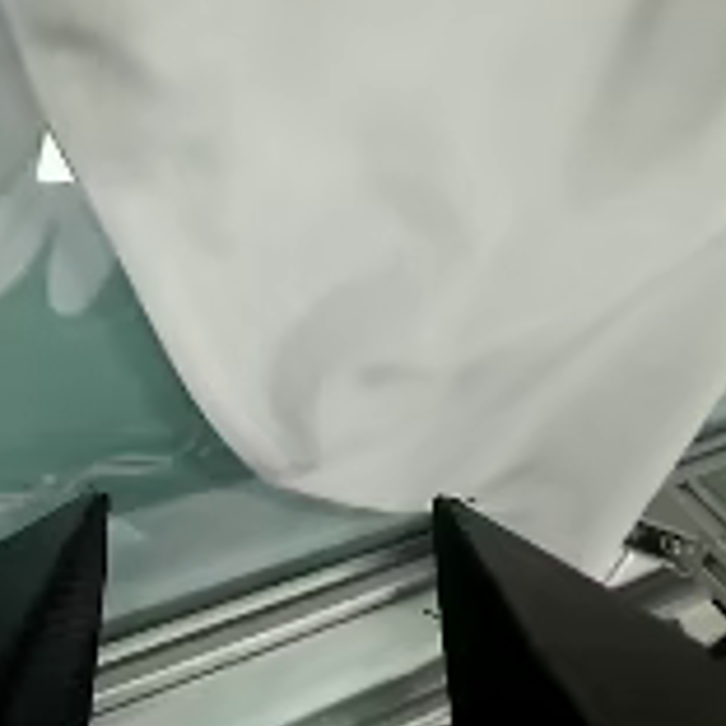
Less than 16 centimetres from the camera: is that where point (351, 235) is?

no

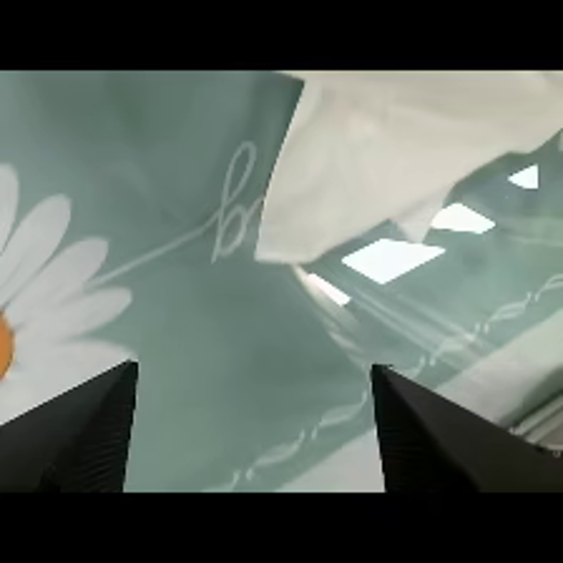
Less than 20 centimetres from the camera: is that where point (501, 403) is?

no

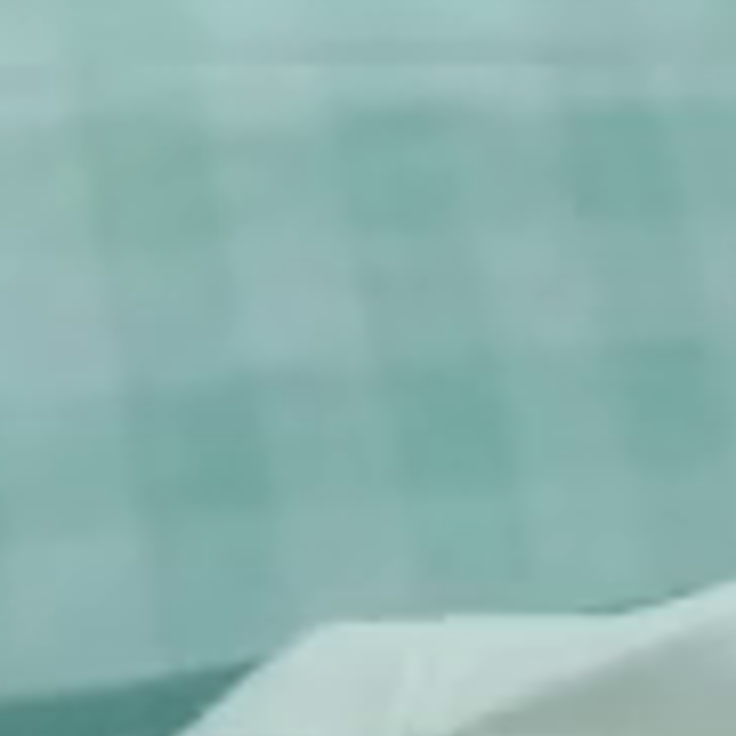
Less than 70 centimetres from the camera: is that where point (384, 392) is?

yes

